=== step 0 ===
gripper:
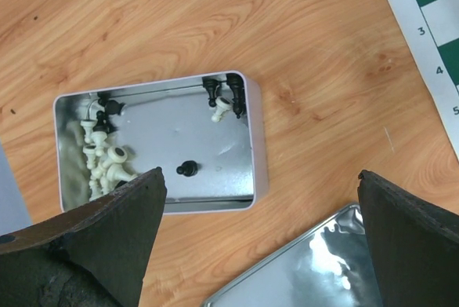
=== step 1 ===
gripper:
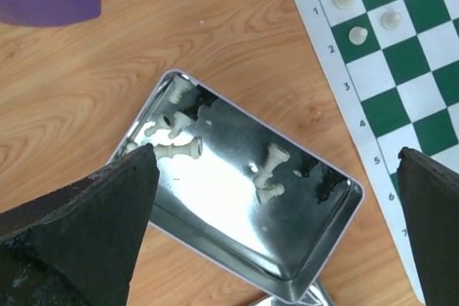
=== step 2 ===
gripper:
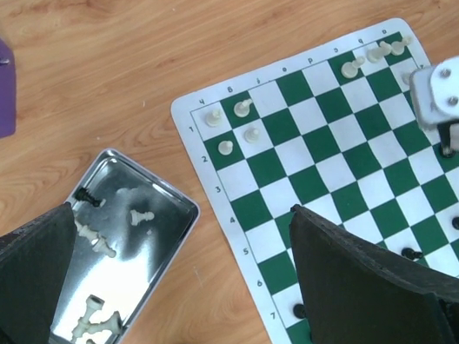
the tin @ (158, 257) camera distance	40.0 centimetres
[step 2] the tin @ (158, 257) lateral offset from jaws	left 2.8 centimetres
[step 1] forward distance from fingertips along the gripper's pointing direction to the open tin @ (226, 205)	9.0 centimetres
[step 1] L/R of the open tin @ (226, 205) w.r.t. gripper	left
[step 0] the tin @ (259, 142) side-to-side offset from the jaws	left 0.3 centimetres
